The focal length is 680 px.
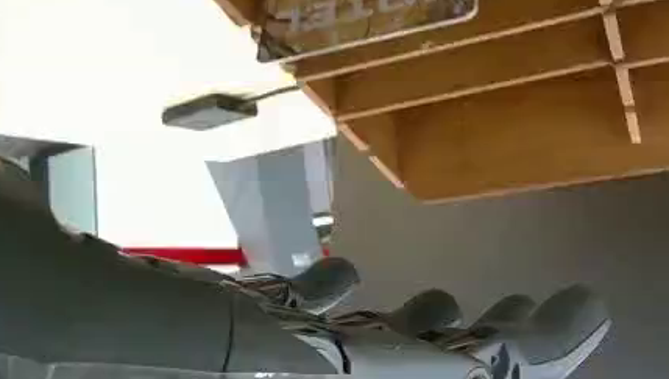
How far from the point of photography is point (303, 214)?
5.863 feet

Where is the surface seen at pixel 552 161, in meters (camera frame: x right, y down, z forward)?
(0.087, -0.011, 0.260)

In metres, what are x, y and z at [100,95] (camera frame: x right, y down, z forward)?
(-0.176, -0.073, 0.545)

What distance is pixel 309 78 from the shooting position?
0.22 metres

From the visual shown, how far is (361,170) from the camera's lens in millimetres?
443

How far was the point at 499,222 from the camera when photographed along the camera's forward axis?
0.38 meters

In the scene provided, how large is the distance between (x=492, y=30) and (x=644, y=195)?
19.0cm

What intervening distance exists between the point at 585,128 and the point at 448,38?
8.8 cm

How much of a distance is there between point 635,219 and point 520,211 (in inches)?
2.53

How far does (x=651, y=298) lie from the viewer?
32.3 cm

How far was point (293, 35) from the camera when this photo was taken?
0.526ft

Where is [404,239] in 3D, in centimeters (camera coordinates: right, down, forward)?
(4.3, 3.0, 40.9)

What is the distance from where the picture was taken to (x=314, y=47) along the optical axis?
0.15 m

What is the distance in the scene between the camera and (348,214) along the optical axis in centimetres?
43.7

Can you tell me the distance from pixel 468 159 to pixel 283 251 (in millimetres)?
1475

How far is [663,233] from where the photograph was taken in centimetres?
32.8

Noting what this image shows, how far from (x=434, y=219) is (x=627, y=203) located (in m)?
0.11
